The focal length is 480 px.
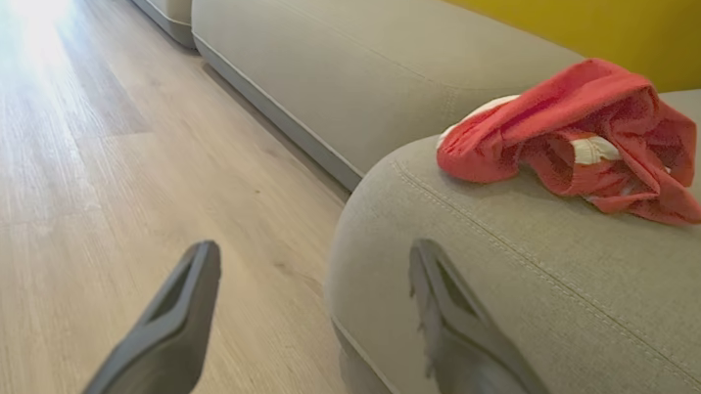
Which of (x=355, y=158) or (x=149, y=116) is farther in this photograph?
(x=149, y=116)

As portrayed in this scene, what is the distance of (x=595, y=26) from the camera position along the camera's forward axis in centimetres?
111.5

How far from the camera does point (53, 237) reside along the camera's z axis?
81.0 cm

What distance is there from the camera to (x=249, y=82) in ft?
4.180

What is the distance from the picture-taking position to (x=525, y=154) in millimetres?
462

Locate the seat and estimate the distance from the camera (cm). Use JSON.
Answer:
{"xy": [683, 348], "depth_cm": 33.4}

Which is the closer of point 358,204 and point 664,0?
point 358,204

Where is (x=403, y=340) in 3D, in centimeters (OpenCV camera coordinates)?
(5.4, 14.9, 49.9)

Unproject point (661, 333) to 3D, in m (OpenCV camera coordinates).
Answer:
(0.219, 0.097, 0.343)

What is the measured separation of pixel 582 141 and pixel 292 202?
0.697 m

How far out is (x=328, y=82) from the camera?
0.984m

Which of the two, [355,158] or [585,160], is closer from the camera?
[585,160]

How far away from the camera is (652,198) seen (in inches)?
16.54

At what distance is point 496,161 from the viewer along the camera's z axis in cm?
45.4

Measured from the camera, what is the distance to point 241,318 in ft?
2.405

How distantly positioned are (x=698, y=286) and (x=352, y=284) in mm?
324

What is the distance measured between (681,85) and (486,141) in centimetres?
95.4

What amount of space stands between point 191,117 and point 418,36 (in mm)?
674
